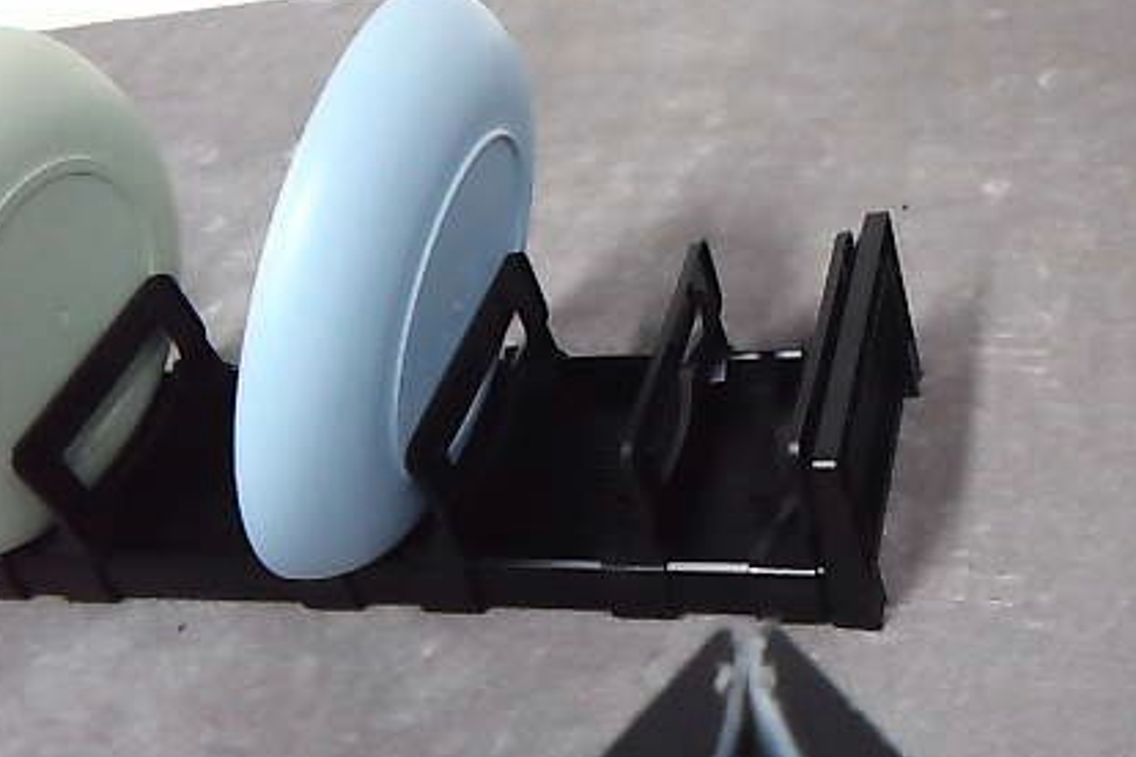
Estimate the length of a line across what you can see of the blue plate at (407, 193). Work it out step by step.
Actual size: about 18.2 cm
Opposite edges: (271, 568), (482, 5)
Size in the image = sqrt((482 - 271)^2 + (568 - 5)^2) = 601 px
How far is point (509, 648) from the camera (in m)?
0.42
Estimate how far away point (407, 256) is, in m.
0.34
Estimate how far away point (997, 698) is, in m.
0.37
